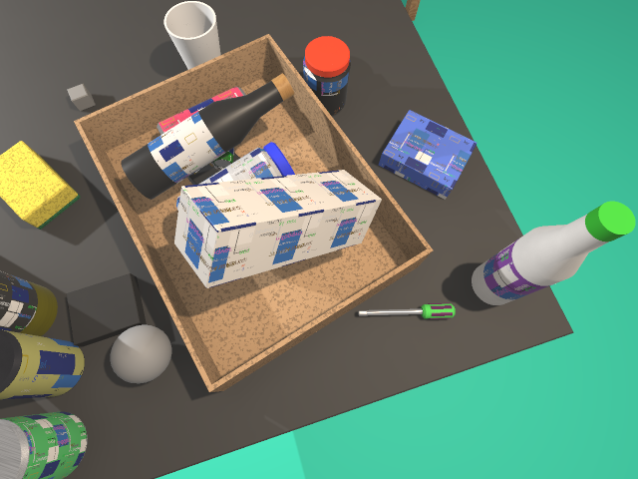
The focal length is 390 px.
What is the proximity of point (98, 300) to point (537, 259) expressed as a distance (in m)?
0.51

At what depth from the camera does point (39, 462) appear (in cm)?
37.8

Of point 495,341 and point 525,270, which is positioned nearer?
point 525,270

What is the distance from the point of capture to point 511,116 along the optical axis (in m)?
1.42

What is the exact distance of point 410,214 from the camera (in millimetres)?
572

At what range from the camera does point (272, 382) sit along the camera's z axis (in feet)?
1.61

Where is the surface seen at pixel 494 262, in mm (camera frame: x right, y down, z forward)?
(212, 28, 474)

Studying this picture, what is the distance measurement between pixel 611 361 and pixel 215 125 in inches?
50.17

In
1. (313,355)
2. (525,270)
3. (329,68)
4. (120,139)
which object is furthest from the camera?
(120,139)

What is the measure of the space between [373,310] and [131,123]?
17.28 inches

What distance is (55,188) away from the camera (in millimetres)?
533

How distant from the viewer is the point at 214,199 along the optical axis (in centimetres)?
35.0

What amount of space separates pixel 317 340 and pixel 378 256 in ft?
0.46

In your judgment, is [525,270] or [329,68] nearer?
[525,270]

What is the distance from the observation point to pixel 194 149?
48.3 cm

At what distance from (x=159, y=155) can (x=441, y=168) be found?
37.8 cm

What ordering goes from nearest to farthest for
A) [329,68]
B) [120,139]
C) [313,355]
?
[313,355]
[329,68]
[120,139]

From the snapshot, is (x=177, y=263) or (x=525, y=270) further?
(x=177, y=263)

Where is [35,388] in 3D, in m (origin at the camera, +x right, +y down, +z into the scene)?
(-0.299, 0.157, 0.414)

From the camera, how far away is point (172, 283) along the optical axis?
0.52 meters

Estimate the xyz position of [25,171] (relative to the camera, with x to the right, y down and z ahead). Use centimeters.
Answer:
(-40.5, -9.4, 54.1)

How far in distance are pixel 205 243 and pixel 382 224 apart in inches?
11.58

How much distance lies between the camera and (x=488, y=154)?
53.82 inches
